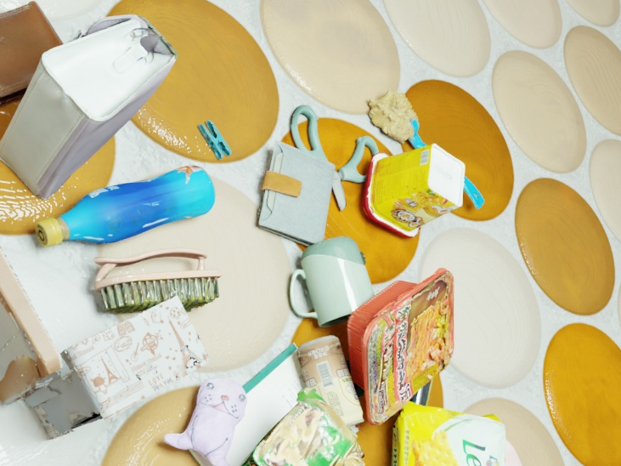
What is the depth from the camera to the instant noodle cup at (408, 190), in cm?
116.1
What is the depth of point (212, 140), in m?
1.049
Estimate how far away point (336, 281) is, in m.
1.014
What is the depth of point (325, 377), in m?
0.969
